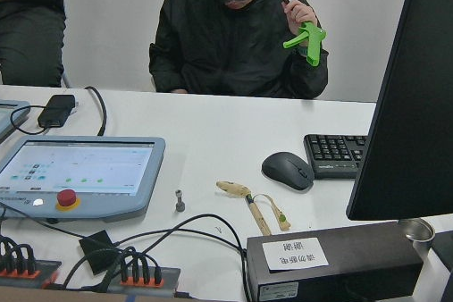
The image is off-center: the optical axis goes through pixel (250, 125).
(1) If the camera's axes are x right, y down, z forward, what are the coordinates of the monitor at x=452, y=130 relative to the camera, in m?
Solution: (0.221, 0.006, 0.451)
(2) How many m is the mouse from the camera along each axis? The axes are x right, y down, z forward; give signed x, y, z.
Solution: (0.063, 0.080, 0.786)
